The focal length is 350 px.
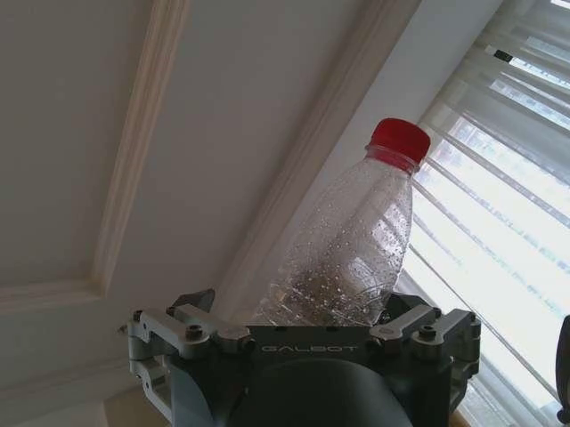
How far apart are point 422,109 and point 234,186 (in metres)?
1.313

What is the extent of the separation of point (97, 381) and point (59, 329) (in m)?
0.817

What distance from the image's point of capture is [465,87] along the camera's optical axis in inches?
89.25

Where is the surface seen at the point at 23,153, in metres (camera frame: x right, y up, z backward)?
(-1.146, 0.278, -1.536)

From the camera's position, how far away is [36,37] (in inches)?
50.35

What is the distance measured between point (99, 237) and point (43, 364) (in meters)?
1.077

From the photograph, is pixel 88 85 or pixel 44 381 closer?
pixel 88 85

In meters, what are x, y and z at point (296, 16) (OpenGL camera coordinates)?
(0.068, 0.909, -1.577)

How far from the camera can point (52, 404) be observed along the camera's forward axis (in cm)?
261.1

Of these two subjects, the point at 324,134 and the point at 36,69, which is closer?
the point at 36,69

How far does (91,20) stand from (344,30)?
115.5cm

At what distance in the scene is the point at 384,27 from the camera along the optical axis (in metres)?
1.712

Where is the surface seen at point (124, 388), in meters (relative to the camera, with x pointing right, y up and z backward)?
(-1.296, -1.428, -2.854)

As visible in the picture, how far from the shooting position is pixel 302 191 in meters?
2.172

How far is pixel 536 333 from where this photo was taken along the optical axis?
6.470 feet

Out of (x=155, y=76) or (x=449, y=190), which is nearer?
(x=155, y=76)

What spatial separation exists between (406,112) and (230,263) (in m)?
1.650

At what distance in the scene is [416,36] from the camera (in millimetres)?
1720

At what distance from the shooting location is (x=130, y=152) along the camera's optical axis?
1.708 meters

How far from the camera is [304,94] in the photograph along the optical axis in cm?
192.1

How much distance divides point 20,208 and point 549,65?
293.2 cm
